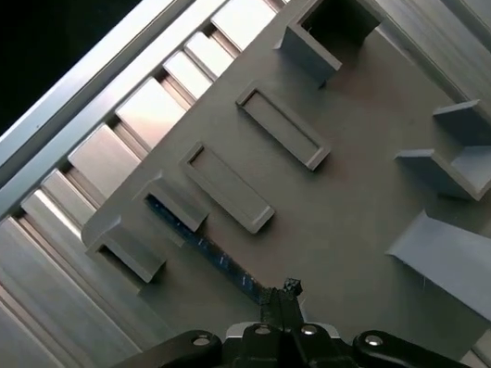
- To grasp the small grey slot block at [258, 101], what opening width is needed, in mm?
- It measures about 18 mm.
